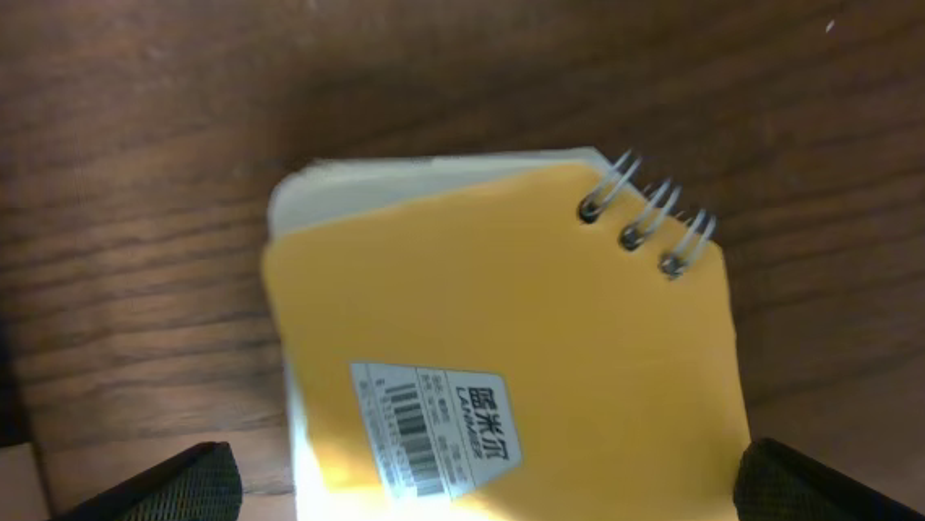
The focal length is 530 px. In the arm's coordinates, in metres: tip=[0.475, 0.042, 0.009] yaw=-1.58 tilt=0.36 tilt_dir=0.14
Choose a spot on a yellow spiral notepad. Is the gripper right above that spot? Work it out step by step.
Yellow spiral notepad: at (505, 374)
Spot straight below the gripper: (482, 482)
Error right in the image ≈ 0.004 m
Error up in the image ≈ 0.020 m
Image right, in the arm's axes = (cos(yaw), sin(yaw)) = (cos(-1.58), sin(-1.58)) = (-0.009, -1.000)
Image up, in the arm's axes = (-sin(yaw), cos(yaw)) = (1.000, -0.009)
Move = error right × image right + error up × image up = 0.004 × (-0.009, -1.000) + 0.020 × (1.000, -0.009) = (0.020, -0.004) m
Target = tip + move = (0.475, 0.042) + (0.020, -0.004) = (0.495, 0.038) m
Distance to move = √(0.020² + (-0.004)²) = 0.02040 m
Lined up (within 0.02 m)? 0.02040 ≥ 0.02, so no
